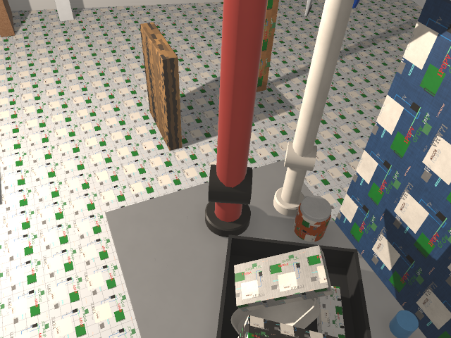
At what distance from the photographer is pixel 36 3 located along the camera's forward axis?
3.481 meters

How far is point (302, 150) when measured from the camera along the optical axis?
2.916 feet

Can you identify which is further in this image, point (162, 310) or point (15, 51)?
point (15, 51)

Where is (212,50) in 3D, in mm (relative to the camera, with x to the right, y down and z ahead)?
(-108, -980, 3141)

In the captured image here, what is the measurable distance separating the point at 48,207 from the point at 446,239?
5.720ft

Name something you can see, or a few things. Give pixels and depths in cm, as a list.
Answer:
- cylinder [404,324]: 79.3 cm
- jar [312,218]: 91.6 cm

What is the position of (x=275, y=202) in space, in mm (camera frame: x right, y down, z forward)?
(137, 91, 1036)

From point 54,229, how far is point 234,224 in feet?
3.988

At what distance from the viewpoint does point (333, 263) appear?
0.921 metres

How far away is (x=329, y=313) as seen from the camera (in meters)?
0.808

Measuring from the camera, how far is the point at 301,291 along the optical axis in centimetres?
73.7

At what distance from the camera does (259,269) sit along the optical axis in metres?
0.802

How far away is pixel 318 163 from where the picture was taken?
224.6 cm

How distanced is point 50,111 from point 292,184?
2.029m

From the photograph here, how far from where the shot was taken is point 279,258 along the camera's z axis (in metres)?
0.798

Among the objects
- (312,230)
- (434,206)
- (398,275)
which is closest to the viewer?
(312,230)

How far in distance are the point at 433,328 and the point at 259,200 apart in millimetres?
797

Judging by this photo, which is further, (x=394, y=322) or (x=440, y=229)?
(x=440, y=229)
